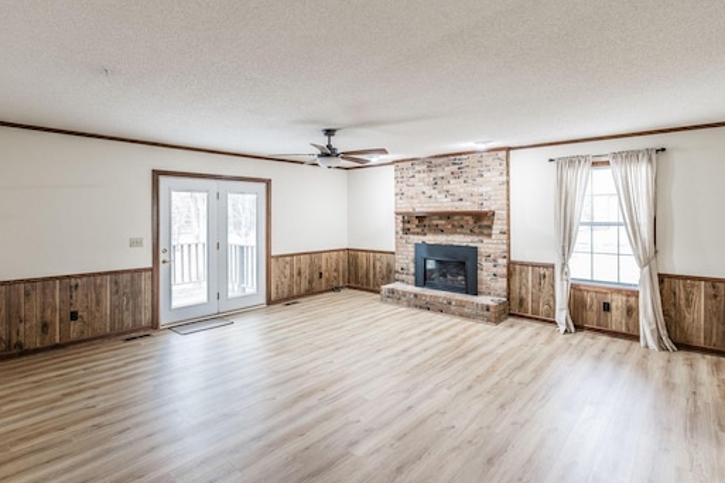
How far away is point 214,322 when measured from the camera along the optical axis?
18.9ft

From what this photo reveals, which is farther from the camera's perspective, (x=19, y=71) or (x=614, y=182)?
(x=614, y=182)

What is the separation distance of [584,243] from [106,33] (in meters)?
5.80

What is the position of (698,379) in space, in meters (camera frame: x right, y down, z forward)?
(3.14, 1.28, 4.08)

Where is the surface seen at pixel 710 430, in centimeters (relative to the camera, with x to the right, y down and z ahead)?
(248, 134, 315)

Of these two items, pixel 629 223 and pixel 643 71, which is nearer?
pixel 643 71

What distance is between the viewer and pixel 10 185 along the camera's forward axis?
4115 millimetres

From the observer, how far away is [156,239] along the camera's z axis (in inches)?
212

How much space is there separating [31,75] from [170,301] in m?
3.55

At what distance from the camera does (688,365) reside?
4.45m

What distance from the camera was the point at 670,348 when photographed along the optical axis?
4893 millimetres

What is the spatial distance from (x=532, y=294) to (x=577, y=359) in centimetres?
159

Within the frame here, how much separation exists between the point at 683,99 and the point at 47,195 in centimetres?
649

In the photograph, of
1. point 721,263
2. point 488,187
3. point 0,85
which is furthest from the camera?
point 488,187

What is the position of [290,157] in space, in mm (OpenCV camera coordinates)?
(-1240, -1440, 6736)

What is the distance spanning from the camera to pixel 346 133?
481 centimetres

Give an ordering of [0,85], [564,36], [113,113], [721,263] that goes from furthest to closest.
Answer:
[721,263]
[113,113]
[0,85]
[564,36]

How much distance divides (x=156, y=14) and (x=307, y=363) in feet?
11.1

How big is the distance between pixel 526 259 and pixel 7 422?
6.08 metres

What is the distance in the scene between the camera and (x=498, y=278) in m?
6.31

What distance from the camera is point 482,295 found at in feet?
21.0

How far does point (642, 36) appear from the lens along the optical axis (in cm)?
231

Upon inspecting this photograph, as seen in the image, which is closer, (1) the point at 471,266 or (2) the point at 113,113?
(2) the point at 113,113
